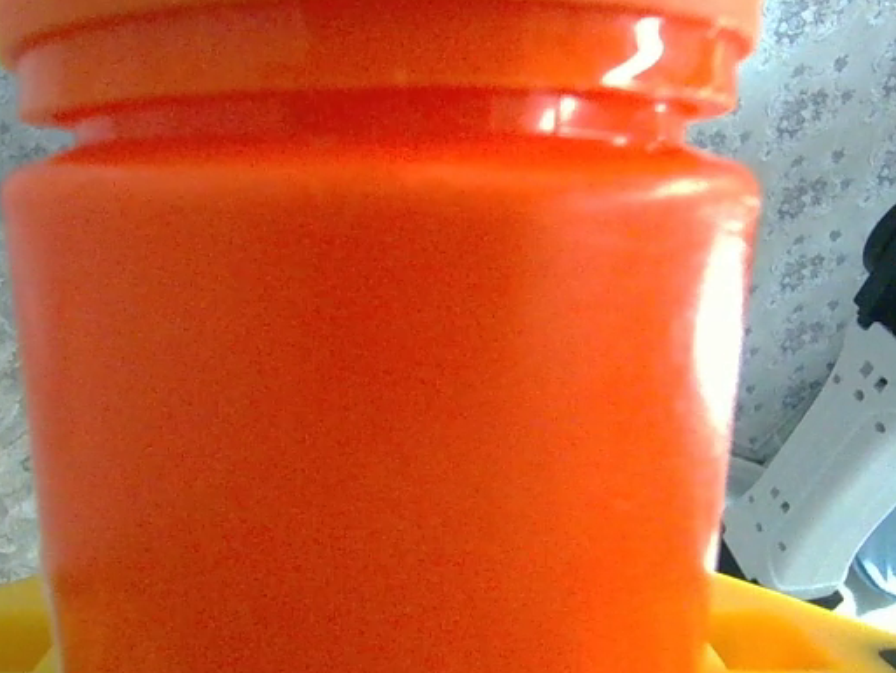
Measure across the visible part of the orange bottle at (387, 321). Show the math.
Physical span ≈ 5.6 cm
Edge pixels: (18, 321), (743, 321)
Span in pixels = 743 - 18 = 725 px
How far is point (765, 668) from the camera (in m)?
0.067
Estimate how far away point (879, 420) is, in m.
0.347
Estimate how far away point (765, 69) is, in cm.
58.6
